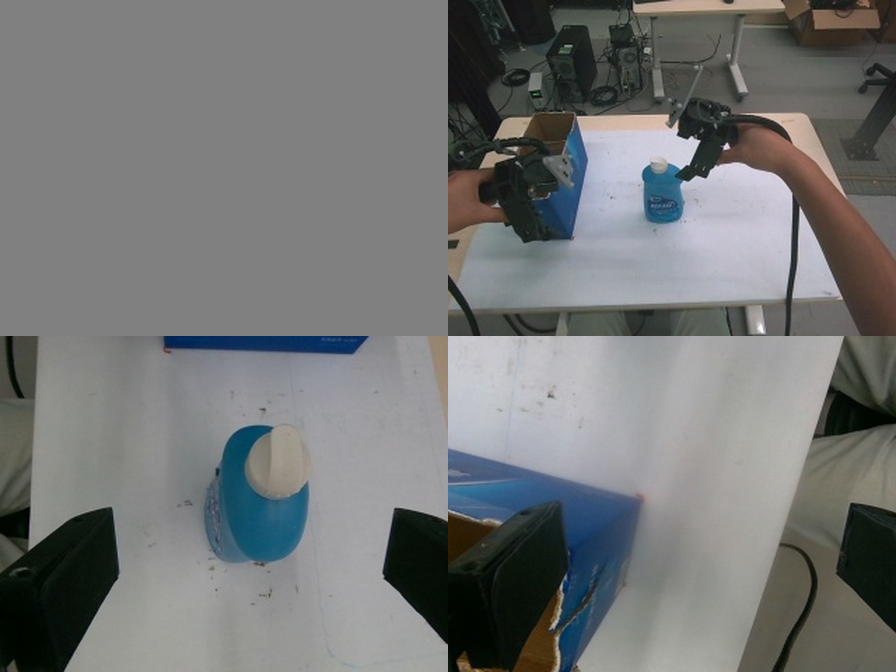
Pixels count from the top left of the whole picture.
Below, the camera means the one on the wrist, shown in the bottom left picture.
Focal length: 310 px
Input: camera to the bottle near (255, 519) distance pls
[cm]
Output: 16.9 cm
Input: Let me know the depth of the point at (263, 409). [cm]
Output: 36.5 cm
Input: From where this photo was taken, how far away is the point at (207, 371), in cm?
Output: 36.4 cm
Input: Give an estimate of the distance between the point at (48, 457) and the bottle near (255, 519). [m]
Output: 0.263 m
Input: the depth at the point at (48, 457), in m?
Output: 0.323 m
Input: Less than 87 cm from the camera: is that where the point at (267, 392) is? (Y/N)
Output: Y
